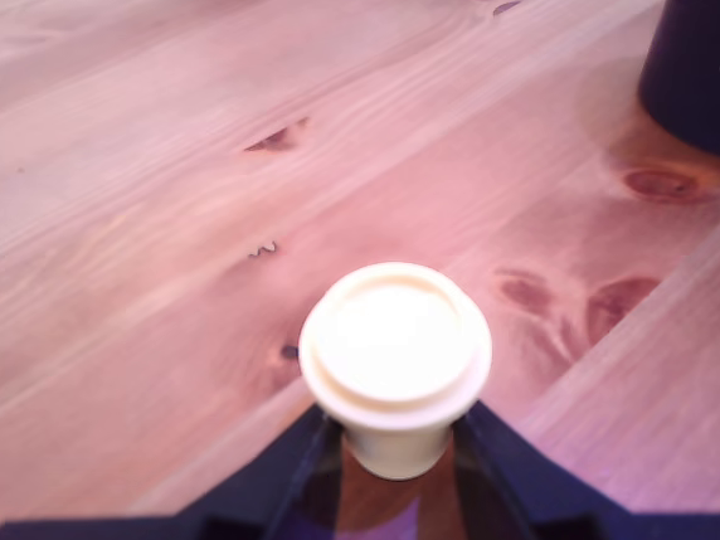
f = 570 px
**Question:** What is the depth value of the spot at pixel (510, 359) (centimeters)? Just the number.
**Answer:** 15.1

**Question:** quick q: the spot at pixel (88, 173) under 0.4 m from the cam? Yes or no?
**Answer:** Yes.

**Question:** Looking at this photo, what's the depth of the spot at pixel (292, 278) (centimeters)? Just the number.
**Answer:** 17.4

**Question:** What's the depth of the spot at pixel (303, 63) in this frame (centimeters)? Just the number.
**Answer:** 25.4

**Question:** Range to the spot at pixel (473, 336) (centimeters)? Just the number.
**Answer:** 10.3

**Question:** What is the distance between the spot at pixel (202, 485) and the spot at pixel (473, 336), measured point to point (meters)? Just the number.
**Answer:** 0.077

